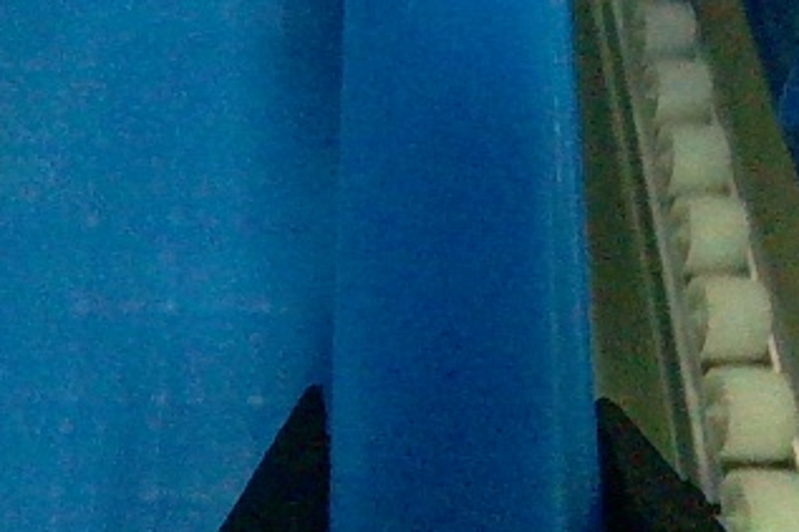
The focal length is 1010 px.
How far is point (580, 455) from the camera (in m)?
0.075
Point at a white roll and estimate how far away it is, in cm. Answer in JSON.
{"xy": [752, 419], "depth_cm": 31.8}
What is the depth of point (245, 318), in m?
0.235
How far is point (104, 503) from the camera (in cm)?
22.0
